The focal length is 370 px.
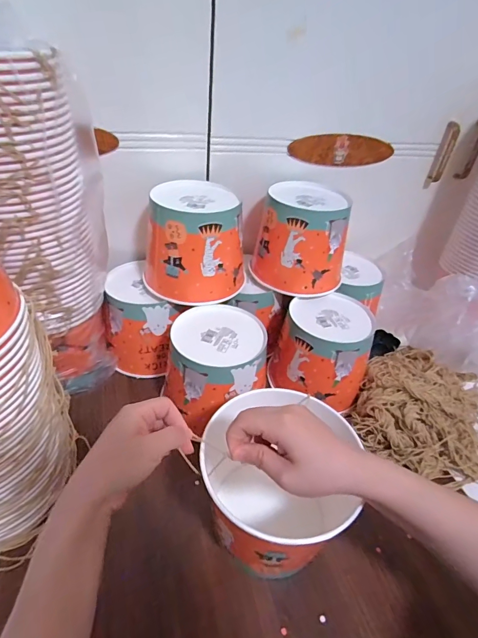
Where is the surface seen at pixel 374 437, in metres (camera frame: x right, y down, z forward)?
(0.186, 0.161, 0.503)

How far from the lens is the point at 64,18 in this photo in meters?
0.441

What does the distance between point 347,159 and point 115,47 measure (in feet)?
1.273

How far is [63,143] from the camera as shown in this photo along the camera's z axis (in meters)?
0.386

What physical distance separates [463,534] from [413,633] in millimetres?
160

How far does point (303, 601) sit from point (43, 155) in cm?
52.1

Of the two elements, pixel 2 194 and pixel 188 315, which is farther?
pixel 188 315

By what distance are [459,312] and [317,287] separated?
21.8cm

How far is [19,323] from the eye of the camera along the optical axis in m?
0.335

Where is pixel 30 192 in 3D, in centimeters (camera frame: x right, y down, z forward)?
(-20.9, -12.8, 37.1)

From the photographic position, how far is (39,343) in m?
0.371

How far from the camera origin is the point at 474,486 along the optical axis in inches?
19.94

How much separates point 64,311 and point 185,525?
11.79 inches

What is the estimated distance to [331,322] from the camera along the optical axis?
1.847 ft

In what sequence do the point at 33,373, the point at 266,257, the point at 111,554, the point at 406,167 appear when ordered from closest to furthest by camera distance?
the point at 33,373 < the point at 111,554 < the point at 266,257 < the point at 406,167

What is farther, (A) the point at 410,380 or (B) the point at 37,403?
(A) the point at 410,380

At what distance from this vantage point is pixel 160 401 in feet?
1.116

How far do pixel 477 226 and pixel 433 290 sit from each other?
0.160m

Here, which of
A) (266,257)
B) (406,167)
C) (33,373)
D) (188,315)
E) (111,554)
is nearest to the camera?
(33,373)

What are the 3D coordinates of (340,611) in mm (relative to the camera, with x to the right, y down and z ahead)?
(105, 302, 383)

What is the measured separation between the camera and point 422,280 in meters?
0.761

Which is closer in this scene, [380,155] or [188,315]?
[188,315]

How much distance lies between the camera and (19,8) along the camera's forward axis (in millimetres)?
418
